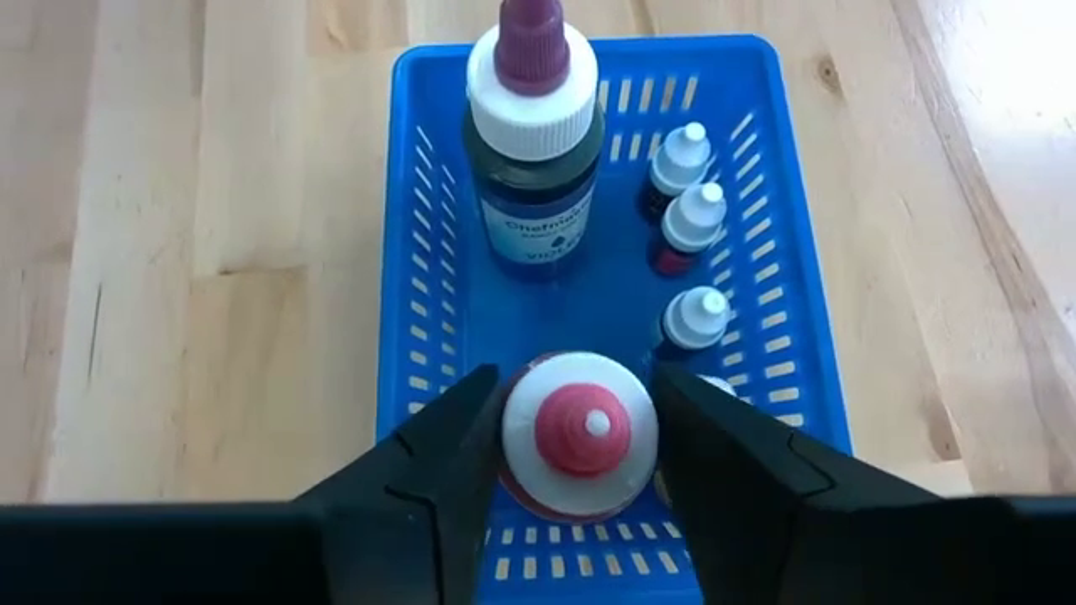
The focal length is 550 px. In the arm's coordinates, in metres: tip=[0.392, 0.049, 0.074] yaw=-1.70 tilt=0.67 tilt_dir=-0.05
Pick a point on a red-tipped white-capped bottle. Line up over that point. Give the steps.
Red-tipped white-capped bottle: at (580, 419)
Going straight down, the gripper lands at: (588, 395)
Error right in the image ~ -0.002 m
Error up in the image ~ -0.006 m
Image right, in the arm's axes = (cos(yaw), sin(yaw)) = (cos(-1.70), sin(-1.70)) = (-0.129, -0.992)
Image up, in the arm's axes = (-sin(yaw), cos(yaw)) = (0.992, -0.129)
Move = error right * image right + error up * image up = -0.002 * (-0.129, -0.992) + (-0.006) * (0.992, -0.129) = (-0.006, 0.003) m
New position = tip + move = (0.392, 0.049) + (-0.006, 0.003) = (0.386, 0.052) m
Distance to move = sqrt((-0.006)**2 + 0.003**2) = 0.007 m
Lined up before the move (within 0.02 m)? 0.007 < 0.02, so yes
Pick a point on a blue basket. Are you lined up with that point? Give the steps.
Blue basket: at (468, 318)
Going straight down, the gripper lands at: (588, 395)
Error right in the image ~ -0.040 m
Error up in the image ~ 0.038 m
Image right, in the arm's axes = (cos(yaw), sin(yaw)) = (cos(-1.70), sin(-1.70)) = (-0.129, -0.992)
Image up, in the arm's axes = (-sin(yaw), cos(yaw)) = (0.992, -0.129)
Move = error right * image right + error up * image up = -0.040 * (-0.129, -0.992) + 0.038 * (0.992, -0.129) = (0.043, 0.035) m
New position = tip + move = (0.392, 0.049) + (0.043, 0.035) = (0.435, 0.084) m
Distance to move = sqrt(0.043**2 + 0.035**2) = 0.055 m
Lined up (within 0.02 m)? 0.055 >= 0.02, so no
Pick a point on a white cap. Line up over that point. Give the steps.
White cap: at (693, 217)
Going straight down, the gripper lands at: (588, 395)
Error right in the image ~ 0.033 m
Error up in the image ~ 0.057 m
Image right, in the arm's axes = (cos(yaw), sin(yaw)) = (cos(-1.70), sin(-1.70)) = (-0.129, -0.992)
Image up, in the arm's axes = (-sin(yaw), cos(yaw)) = (0.992, -0.129)
Move = error right * image right + error up * image up = 0.033 * (-0.129, -0.992) + 0.057 * (0.992, -0.129) = (0.052, -0.040) m
New position = tip + move = (0.392, 0.049) + (0.052, -0.040) = (0.444, 0.009) m
Distance to move = sqrt(0.052**2 + (-0.040)**2) = 0.066 m
Lined up before the move (within 0.02 m)? 0.066 >= 0.02, so no
